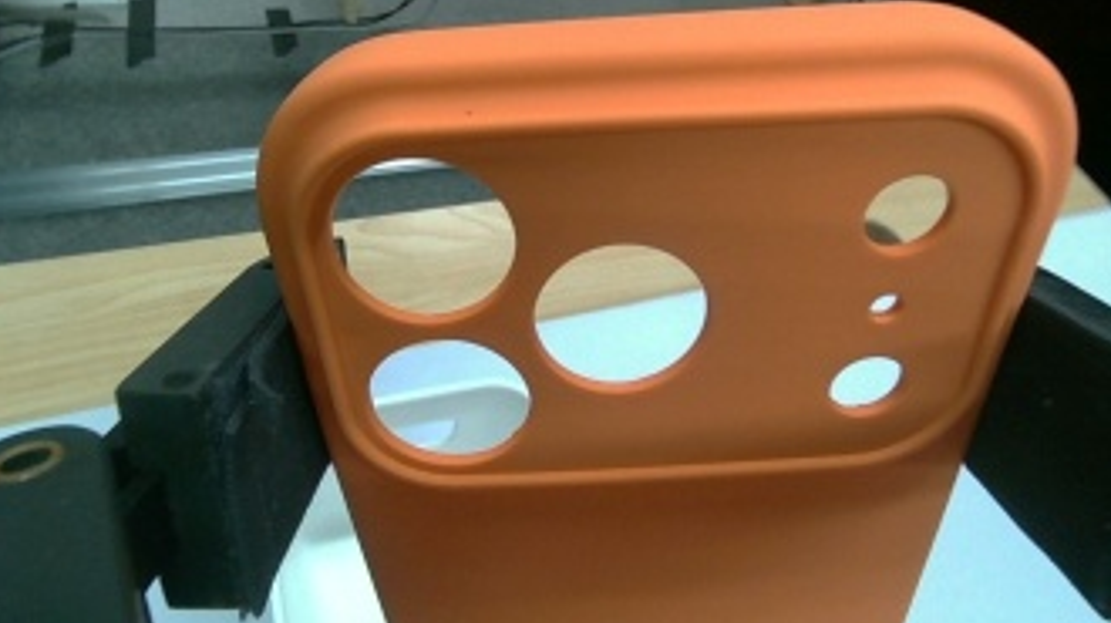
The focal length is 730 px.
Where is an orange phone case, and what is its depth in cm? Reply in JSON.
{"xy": [691, 530], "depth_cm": 9.0}
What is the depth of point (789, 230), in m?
0.07
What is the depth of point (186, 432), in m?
0.07
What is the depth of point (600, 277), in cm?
45.1
